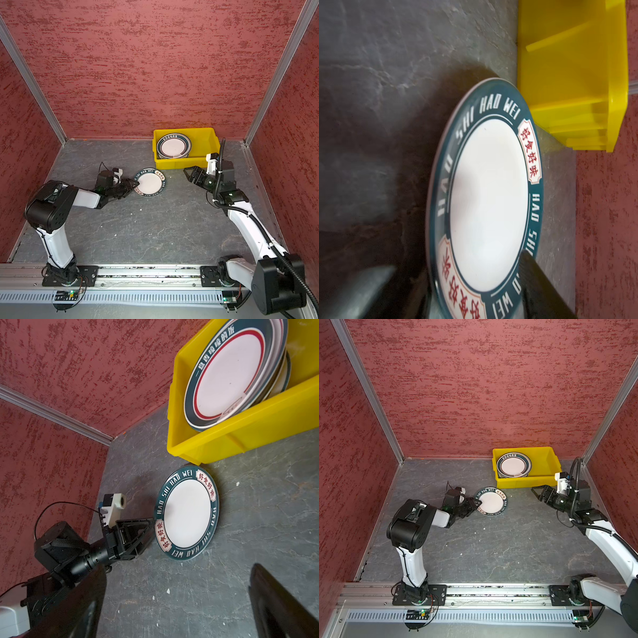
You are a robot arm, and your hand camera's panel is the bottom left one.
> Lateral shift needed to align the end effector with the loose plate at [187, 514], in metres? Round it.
right by 0.02m
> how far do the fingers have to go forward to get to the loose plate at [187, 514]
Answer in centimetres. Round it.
about 23cm
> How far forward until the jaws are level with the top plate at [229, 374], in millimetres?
about 284mm
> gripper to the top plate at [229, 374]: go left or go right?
right
